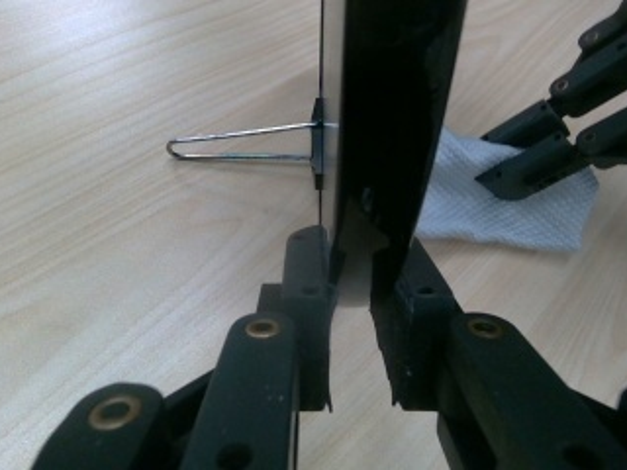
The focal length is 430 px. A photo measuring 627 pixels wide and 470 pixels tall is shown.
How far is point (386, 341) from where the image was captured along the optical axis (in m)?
0.086

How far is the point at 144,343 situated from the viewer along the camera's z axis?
6.58 inches

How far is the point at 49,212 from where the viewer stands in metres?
0.183

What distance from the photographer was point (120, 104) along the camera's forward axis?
216 millimetres

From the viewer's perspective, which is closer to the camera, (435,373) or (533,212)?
(435,373)

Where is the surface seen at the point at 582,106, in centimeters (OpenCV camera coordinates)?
(12.0, -5.7, 19.0)

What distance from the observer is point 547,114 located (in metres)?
0.185

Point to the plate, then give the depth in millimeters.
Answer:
(392, 118), 58 millimeters

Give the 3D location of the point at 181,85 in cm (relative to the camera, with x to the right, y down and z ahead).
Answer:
(-7.2, -8.2, 23.0)

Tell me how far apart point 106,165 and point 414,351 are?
0.177 meters

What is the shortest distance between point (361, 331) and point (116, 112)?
0.531ft

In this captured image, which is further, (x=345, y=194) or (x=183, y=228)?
(x=183, y=228)

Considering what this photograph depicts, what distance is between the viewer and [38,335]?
0.527 feet

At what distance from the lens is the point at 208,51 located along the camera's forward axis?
245mm

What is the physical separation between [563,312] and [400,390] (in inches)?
6.73

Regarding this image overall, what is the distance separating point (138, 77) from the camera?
0.226 meters

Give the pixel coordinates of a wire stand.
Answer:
[236, 143]

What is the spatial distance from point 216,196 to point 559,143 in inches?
6.00

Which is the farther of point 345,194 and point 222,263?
point 222,263
